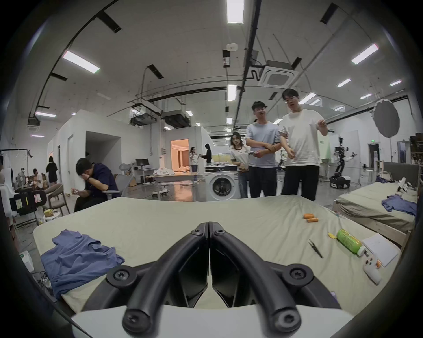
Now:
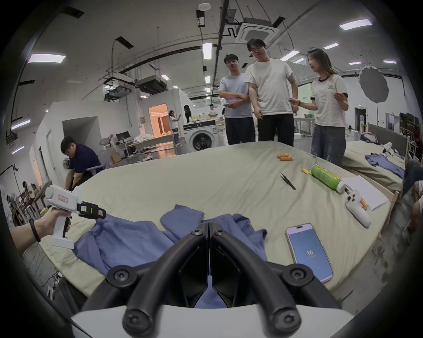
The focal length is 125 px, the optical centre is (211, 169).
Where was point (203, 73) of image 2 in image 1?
[226, 114]
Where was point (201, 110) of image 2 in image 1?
[220, 149]
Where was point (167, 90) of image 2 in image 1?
[190, 126]
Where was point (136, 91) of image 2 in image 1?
[160, 122]
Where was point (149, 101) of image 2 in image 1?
[172, 133]
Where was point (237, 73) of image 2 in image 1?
[264, 122]
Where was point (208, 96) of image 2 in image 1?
[228, 137]
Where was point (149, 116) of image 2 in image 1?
[170, 148]
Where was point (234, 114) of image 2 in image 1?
[259, 163]
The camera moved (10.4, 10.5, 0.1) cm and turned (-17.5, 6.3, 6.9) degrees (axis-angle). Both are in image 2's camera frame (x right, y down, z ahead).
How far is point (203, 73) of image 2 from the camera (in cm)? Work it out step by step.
Match in image 1: (226, 114)
Lens distortion: too large to triangulate
Depth ≈ 698.3 cm
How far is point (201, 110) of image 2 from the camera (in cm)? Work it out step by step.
Match in image 1: (220, 149)
Lens distortion: too large to triangulate
Depth ≈ 786.1 cm
